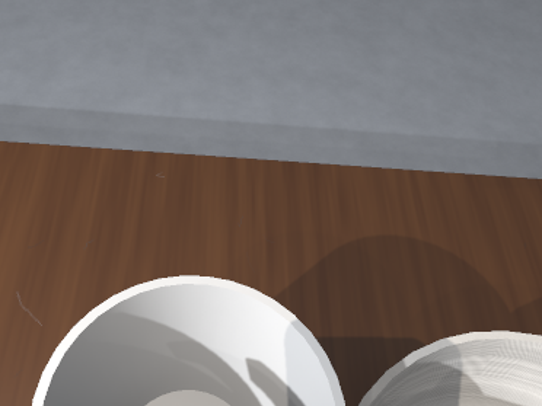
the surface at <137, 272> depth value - 0.245 m.
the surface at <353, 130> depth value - 1.241 m.
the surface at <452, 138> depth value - 1.274 m.
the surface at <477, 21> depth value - 1.583 m.
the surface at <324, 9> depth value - 1.511 m.
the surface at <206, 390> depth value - 0.210 m.
